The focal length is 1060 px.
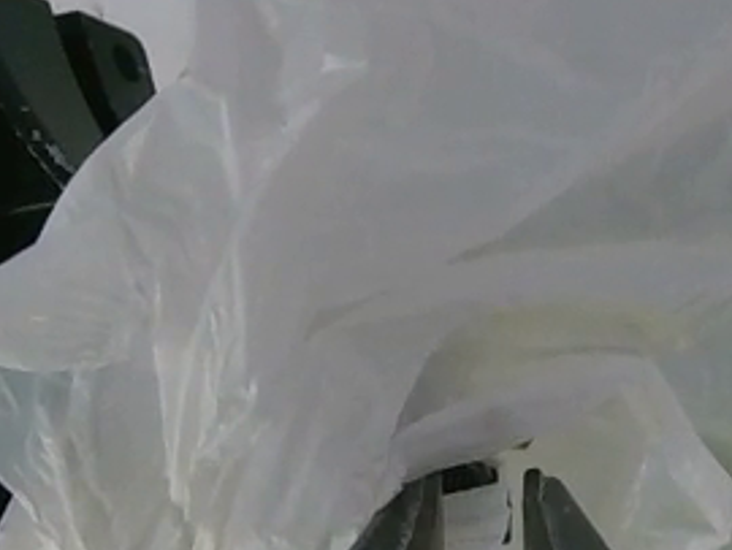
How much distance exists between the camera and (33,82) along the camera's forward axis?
182 millimetres

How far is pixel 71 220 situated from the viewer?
161mm

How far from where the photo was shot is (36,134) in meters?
0.177

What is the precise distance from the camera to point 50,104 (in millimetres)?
183

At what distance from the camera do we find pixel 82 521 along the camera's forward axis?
15.5cm

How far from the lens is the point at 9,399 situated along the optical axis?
16.0cm
